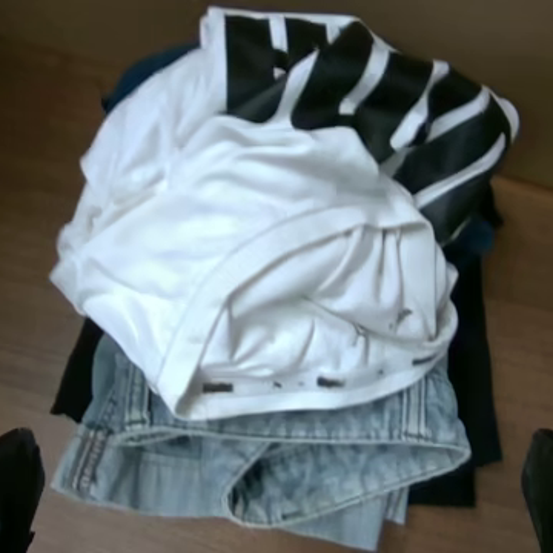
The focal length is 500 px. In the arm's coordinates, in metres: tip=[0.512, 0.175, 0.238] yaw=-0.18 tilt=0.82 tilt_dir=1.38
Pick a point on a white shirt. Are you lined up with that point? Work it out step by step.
White shirt: pixel (272, 263)
Where the gripper would land if lowered vertically: (280, 462)
Gap right in the image ≈ -0.005 m
Gap up in the image ≈ 0.083 m
Image right, in the arm's axes = (cos(yaw), sin(yaw)) = (cos(-0.18), sin(-0.18)) = (0.984, -0.179)
Image up, in the arm's axes = (-sin(yaw), cos(yaw)) = (0.179, 0.984)
Move = gap right × image right + gap up × image up = -0.005 × (0.984, -0.179) + 0.083 × (0.179, 0.984) = (0.010, 0.083) m
Goal = tip + move = (0.512, 0.175) + (0.010, 0.083) = (0.522, 0.258) m
Length of the move = √(0.010² + 0.083²) = 0.084 m
Lined up (within 0.02 m)? 0.084 ≥ 0.02, so no
